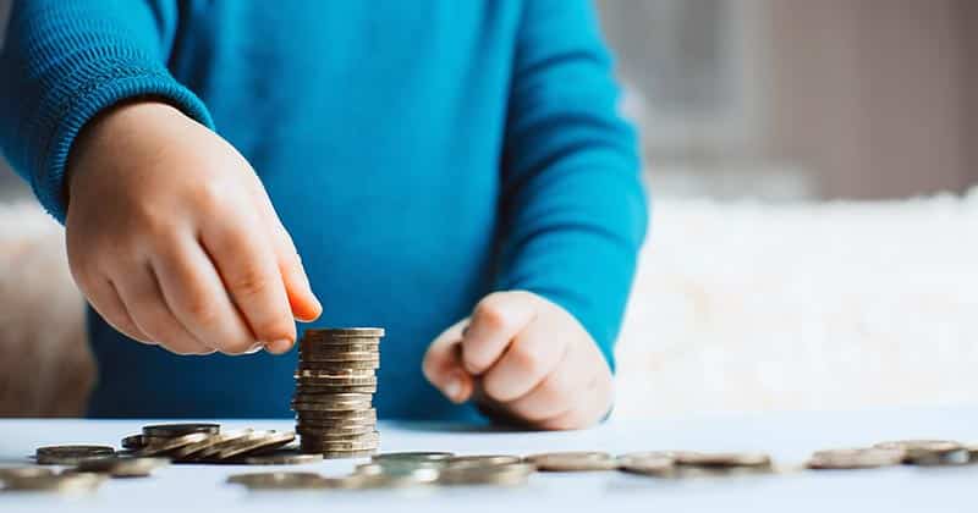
The coin seen at x=280, y=480 appears at a camera distance of 44.3cm.
The camera depth at the pile of coins seen at x=205, y=443 is 51.8cm.
The vector from the coin seen at x=280, y=480 to the pile of coins seen at x=205, y=443 has a length of 8.0cm.
Seen from the camera, the point at x=165, y=207 lies at a depth of 51.0cm.
From where the picture was taken, the point at x=84, y=78 is about 58.8cm away.
The range from the camera to the silver coin seen at x=572, y=461 is 48.7cm.
Along the camera's viewing axis, the point at x=159, y=315 is 52.3cm out.
